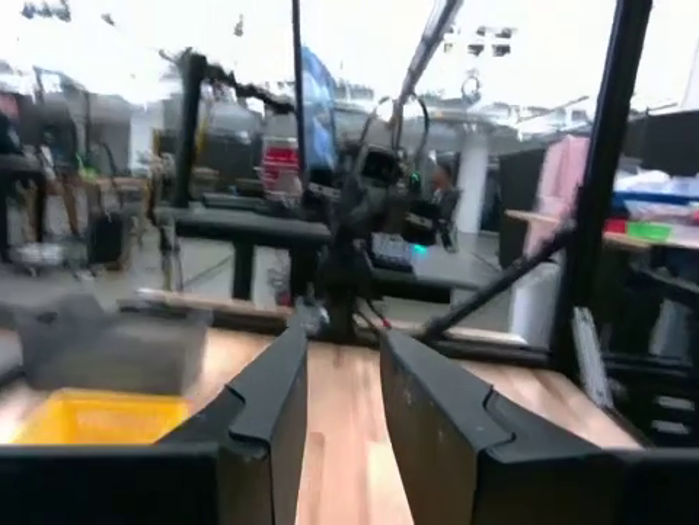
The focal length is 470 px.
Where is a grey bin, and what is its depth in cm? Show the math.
Location: (92, 349)
Endpoints: (21, 340), (203, 349)
Size in the image = √((203 − 21)² + (349 − 340)²) = 182 px
Physical size ≈ 19.7 cm
Depth = focal length × physical size / size in the image = 470 × 19.7 / 182 = 50.9 cm
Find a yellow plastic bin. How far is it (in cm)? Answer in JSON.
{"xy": [83, 416], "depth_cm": 41.3}
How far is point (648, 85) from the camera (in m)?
3.318
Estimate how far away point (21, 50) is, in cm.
456.4
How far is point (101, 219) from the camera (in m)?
4.271
